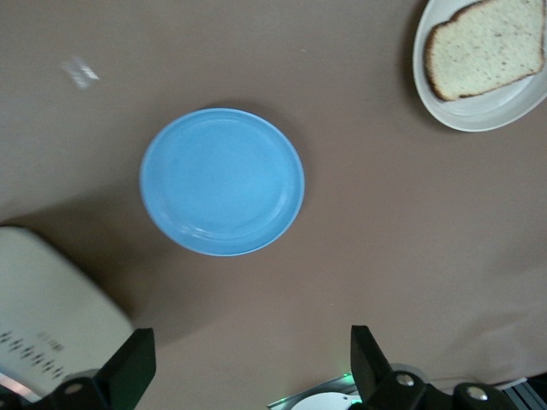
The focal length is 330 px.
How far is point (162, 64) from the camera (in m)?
0.364
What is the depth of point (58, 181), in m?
0.409
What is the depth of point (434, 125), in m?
0.431
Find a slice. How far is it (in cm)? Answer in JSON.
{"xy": [483, 50], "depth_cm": 37.8}
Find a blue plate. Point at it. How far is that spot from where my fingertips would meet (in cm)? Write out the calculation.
Where the fingertips would meet: at (255, 333), depth ≈ 16.4 cm
Blue plate: at (223, 174), depth ≈ 42.1 cm
Ahead = object depth - fingertip depth = 42.1 - 16.4 = 25.7 cm
Right of the fingertips ≈ -5.7 cm
Down from the fingertips ≈ -10.5 cm
Distance = √(ahead² + right² + down²) = √(25.7² + (-5.7)² + (-10.5)²) = 28.3 cm
